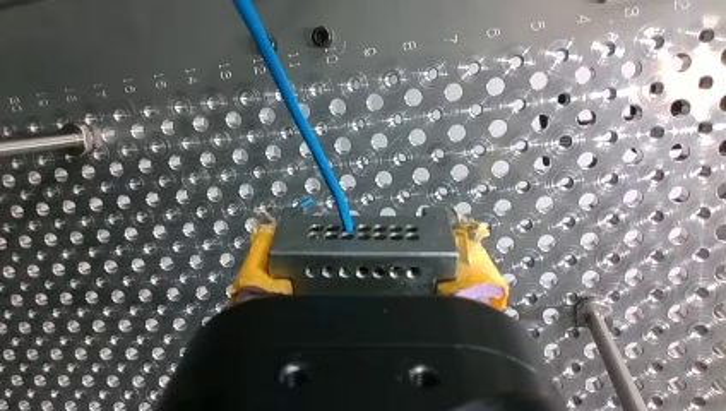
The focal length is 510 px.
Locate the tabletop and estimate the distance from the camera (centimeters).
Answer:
(555, 129), 25.2 centimeters

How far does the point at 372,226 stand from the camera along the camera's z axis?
0.124 m

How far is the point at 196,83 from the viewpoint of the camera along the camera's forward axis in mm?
285

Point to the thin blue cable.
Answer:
[290, 101]

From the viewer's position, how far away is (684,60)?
233mm

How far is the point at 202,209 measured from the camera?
304 mm

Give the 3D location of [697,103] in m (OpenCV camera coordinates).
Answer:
(0.152, -0.053, 0.236)

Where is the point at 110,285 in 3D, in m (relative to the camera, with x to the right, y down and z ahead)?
(-0.163, 0.042, 0.332)

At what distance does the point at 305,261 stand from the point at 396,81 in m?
0.168

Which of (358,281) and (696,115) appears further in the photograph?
(696,115)

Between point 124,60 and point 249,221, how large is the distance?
0.114 meters

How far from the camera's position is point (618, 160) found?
25.0cm

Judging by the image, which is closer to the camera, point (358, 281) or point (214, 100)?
point (358, 281)

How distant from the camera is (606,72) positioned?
0.240 meters

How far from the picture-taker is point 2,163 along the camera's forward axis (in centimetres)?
32.4

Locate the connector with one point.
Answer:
(360,256)

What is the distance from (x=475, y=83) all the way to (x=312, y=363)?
0.685ft

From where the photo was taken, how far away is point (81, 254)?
330 millimetres

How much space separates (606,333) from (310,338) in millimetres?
210
